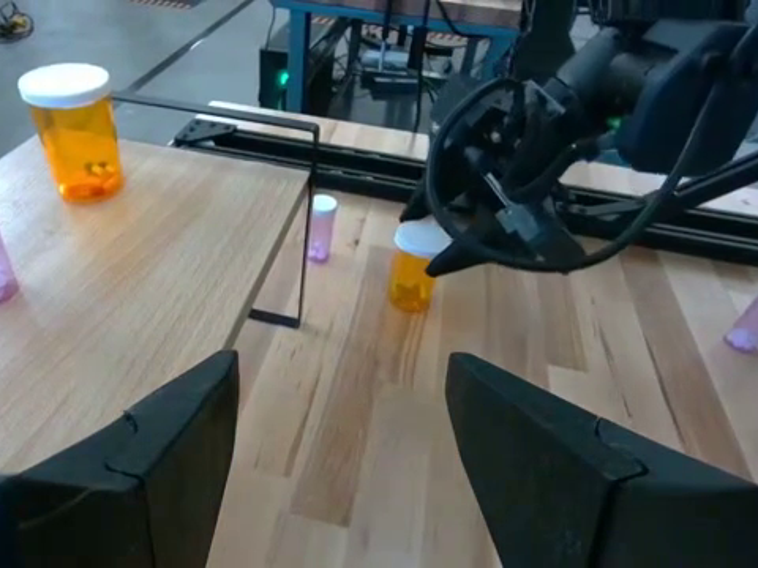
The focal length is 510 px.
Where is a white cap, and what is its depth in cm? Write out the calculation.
Location: (67, 85)
Edges: (18, 85), (108, 85)
Apparent size = 108 - 18 = 90 px
True size ≈ 4.5 cm
Distance = focal length · true size / apparent size = 510 · 4.5 / 90 = 25.5 cm
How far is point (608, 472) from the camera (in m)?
0.06
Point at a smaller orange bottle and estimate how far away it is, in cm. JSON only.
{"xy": [420, 237], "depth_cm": 42.3}
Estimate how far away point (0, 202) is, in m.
0.29
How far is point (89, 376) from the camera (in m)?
0.21
